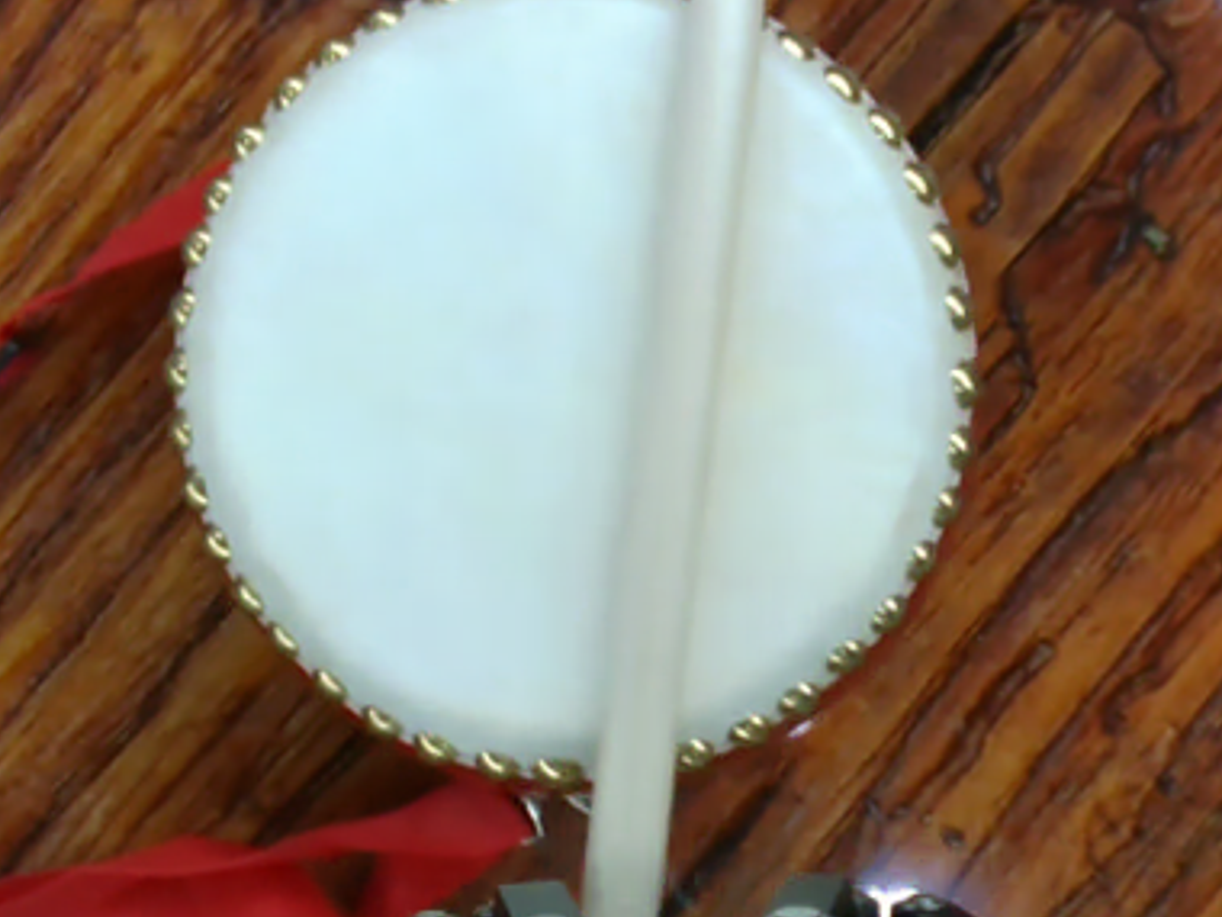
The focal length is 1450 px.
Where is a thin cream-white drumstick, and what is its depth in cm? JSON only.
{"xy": [721, 27], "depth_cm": 28.2}
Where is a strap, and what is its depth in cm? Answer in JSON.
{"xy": [188, 892], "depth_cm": 38.7}
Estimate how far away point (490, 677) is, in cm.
29.0
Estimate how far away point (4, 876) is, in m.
0.401
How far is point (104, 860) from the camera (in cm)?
38.9
